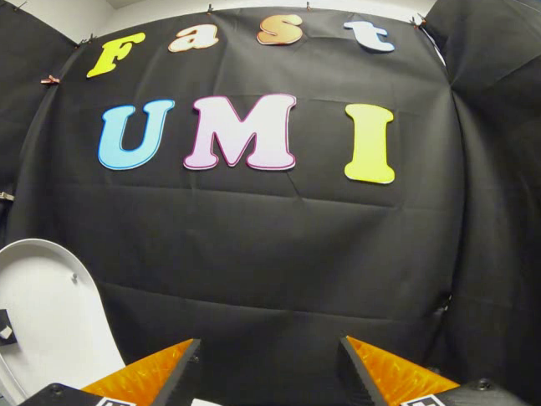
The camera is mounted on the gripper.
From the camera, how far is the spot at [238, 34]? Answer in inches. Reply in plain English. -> In this image, the depth of the spot at [238, 34] is roughly 41.2 in.
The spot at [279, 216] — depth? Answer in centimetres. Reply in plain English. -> From where the picture was taken, the spot at [279, 216] is about 80.1 cm away.
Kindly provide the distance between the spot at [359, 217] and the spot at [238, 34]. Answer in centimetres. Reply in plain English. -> Measured in 3D, the distance from the spot at [359, 217] to the spot at [238, 34] is 107.2 cm.
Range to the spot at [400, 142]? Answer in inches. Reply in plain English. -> From the viewpoint of this photo, the spot at [400, 142] is 32.8 in away.
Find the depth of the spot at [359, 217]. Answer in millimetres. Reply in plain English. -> The spot at [359, 217] appears at a camera distance of 782 mm.
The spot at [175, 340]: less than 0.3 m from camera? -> no
